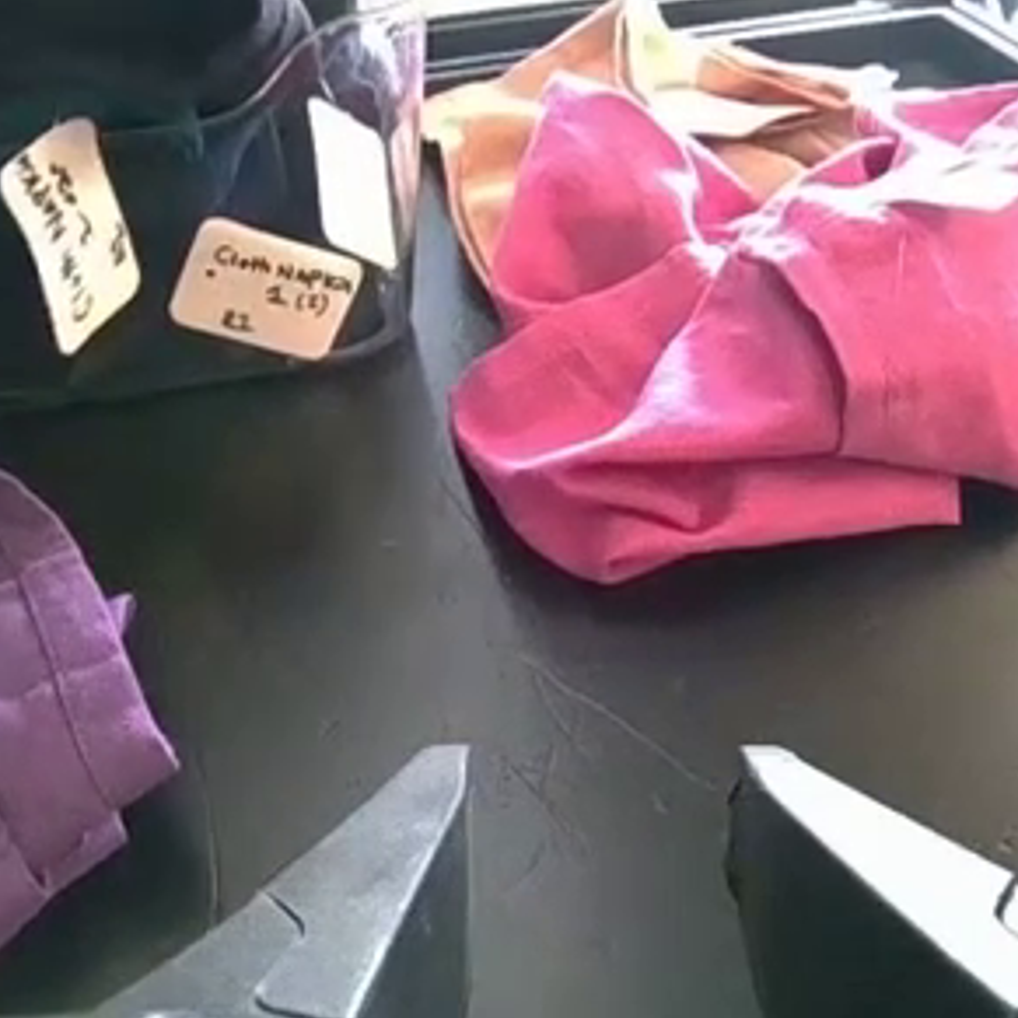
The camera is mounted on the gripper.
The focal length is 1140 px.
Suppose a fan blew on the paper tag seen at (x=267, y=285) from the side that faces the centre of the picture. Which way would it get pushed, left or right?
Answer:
left
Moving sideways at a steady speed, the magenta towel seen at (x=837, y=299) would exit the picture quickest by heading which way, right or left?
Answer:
right
